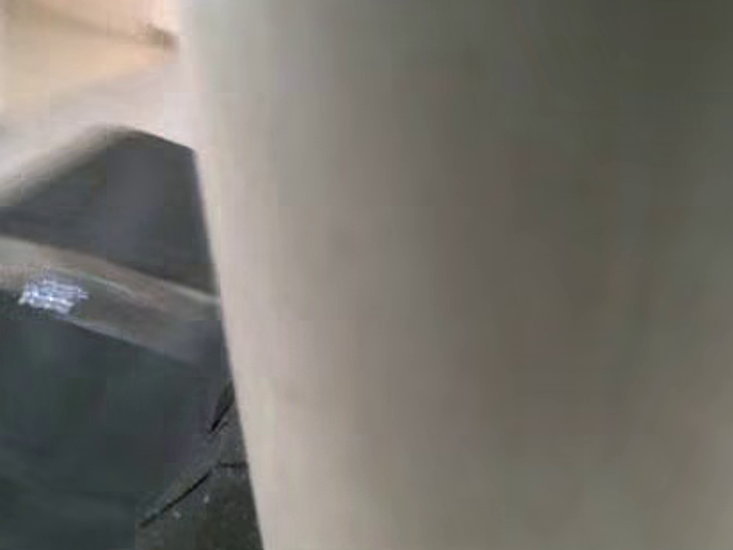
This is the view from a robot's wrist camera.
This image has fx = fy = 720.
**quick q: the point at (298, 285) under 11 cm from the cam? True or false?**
True

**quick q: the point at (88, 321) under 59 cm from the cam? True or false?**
True

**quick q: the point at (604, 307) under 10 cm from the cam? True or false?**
True

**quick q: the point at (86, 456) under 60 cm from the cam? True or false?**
True

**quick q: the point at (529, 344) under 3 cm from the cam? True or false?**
False

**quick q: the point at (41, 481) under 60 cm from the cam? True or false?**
True

